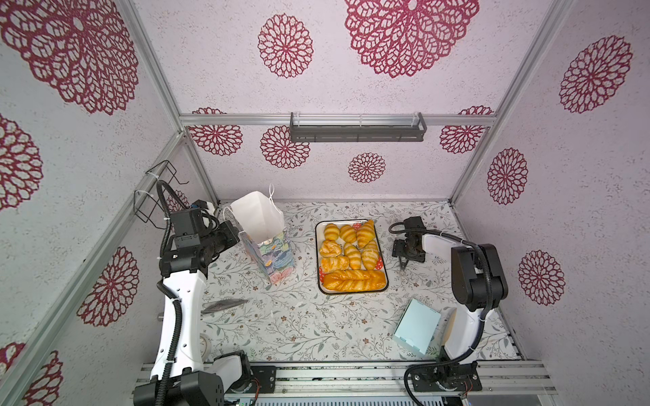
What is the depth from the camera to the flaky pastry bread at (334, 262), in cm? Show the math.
Opposite edges: (319, 265), (350, 260)
Actual size ≈ 11.6 cm
Size in the image = √((350 - 319)² + (265 - 260)²) = 31 px
Focal length ≈ 250 px
Depth = focal length · actual size / size in the image = 250 · 11.6 / 31 = 93.5 cm
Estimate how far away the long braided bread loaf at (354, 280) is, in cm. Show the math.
Opposite edges: (322, 280), (386, 280)
Actual size ≈ 23.4 cm
Size in the image = 386 - 322 = 64 px
Depth = focal length · actual size / size in the image = 250 · 23.4 / 64 = 91.4 cm
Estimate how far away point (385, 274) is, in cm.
96.9
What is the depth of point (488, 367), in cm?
79.2
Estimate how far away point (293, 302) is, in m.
0.919
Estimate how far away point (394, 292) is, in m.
0.937
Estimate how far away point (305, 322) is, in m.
0.870
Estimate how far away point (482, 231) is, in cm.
109.3
